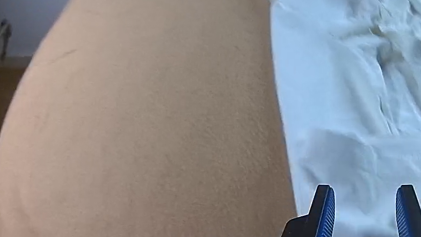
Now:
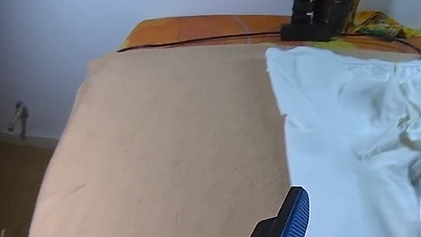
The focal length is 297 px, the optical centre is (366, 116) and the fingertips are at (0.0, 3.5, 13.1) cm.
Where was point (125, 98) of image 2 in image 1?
out of view
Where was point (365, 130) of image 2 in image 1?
[341, 21]
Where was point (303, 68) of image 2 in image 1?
out of view
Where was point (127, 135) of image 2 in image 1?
[123, 11]
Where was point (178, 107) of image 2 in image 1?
out of view
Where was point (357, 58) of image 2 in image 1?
out of view
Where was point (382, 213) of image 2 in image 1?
[351, 82]
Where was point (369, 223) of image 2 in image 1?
[339, 89]
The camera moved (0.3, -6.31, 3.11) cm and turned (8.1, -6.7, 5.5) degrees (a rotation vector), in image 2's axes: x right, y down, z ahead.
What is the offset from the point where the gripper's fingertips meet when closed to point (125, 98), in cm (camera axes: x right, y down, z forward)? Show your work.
Match in image 1: out of view, so can't triangulate
Depth: about 21.8 cm
Right of the camera: about -23.4 cm
Down from the camera: about -1.8 cm
Offset = (right, down, depth) - fingertips = (-23.4, -1.8, 21.8) - (0.0, 3.5, 13.1) = (-23.4, -5.3, 8.7) cm
Between the fingers? no
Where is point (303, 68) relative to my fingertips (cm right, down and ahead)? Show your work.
Match in image 1: out of view, so can't triangulate
Depth: about 29.7 cm
Right of the camera = (x - centre x) * depth / focal length = (303 - 366) * 29.7 / 297 = -6.3 cm
Down from the camera = (y - centre y) * depth / focal length = (68 - 116) * 29.7 / 297 = -4.8 cm
Offset = (right, down, depth) - fingertips = (-6.3, -4.8, 29.7) - (0.0, 3.5, 13.1) = (-6.3, -8.3, 16.6) cm
Between the fingers? no
